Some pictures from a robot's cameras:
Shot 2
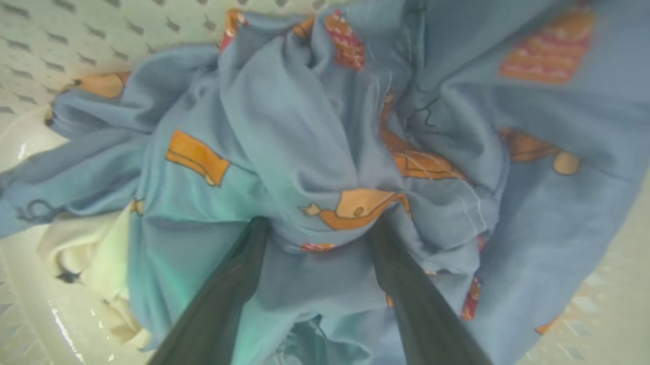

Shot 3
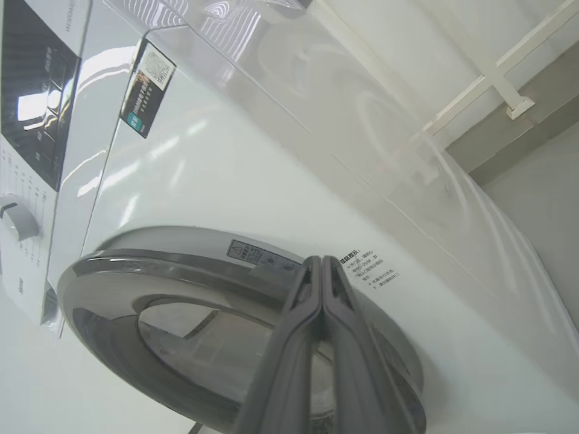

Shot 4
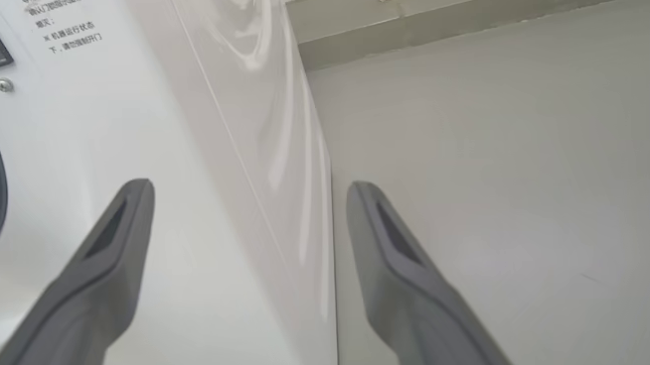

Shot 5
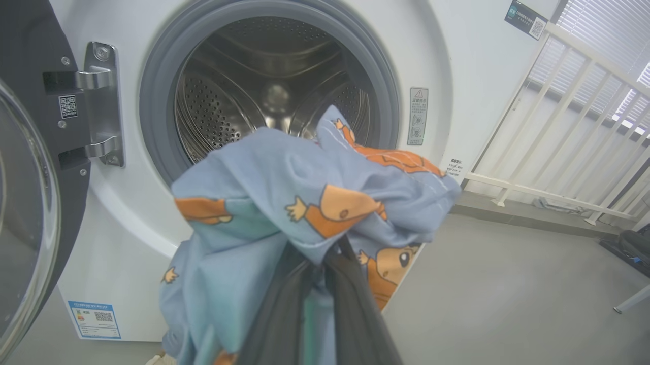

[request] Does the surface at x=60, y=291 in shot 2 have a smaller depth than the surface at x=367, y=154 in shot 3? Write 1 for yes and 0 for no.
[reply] 1
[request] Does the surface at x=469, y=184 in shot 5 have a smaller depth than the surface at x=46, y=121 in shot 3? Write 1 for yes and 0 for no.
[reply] 0
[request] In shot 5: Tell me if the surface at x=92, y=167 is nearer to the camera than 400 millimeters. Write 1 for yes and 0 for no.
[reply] 1
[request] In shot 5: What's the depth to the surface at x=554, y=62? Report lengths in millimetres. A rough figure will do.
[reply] approx. 1115 millimeters
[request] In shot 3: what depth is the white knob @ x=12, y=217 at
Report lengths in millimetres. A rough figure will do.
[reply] approx. 324 millimeters
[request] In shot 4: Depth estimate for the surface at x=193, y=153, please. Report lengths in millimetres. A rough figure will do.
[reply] approx. 255 millimeters
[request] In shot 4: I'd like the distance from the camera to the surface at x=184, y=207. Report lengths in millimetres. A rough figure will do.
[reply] approx. 282 millimeters
